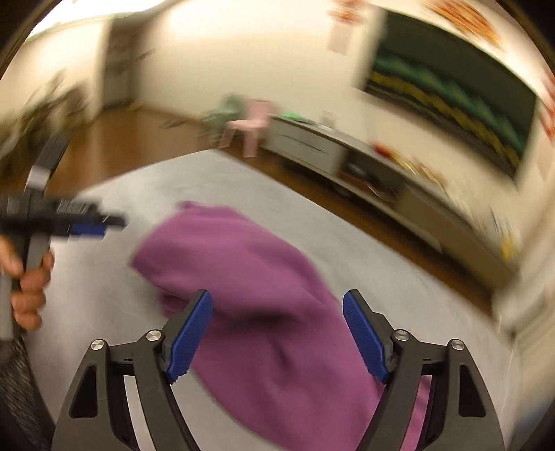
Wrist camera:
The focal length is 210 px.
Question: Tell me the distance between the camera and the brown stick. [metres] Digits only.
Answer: not found

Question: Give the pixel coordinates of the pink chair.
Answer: (253, 125)

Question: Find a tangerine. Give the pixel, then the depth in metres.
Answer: not in this picture

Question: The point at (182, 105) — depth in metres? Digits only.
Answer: 2.45

